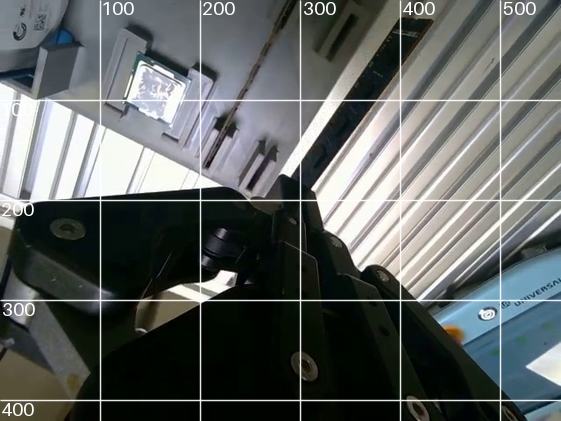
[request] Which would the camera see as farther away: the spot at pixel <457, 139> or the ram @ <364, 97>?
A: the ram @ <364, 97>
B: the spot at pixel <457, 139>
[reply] B
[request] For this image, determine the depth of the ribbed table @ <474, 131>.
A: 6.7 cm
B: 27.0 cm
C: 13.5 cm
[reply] B
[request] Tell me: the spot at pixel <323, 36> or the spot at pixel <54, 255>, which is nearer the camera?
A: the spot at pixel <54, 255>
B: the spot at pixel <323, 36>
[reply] A
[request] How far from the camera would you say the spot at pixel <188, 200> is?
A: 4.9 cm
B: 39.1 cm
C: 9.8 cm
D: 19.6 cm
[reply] C
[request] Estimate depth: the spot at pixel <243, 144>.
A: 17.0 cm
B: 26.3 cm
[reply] B
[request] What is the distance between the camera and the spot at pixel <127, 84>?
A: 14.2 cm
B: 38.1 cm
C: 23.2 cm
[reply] C
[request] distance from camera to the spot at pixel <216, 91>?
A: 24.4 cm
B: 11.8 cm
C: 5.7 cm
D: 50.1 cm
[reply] A
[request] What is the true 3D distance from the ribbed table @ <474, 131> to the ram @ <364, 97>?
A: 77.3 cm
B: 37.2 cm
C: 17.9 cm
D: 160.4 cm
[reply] C
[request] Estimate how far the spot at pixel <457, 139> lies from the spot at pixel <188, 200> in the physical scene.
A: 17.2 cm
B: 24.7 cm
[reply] B
